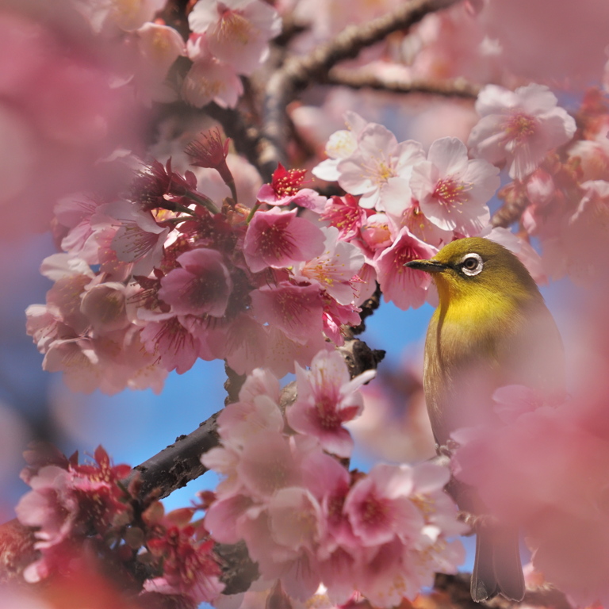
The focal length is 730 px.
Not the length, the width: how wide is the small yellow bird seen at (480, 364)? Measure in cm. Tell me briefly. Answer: roughly 3.9 centimetres
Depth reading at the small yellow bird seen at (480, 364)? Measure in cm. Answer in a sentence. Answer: The small yellow bird seen at (480, 364) sits about 20.2 centimetres away.
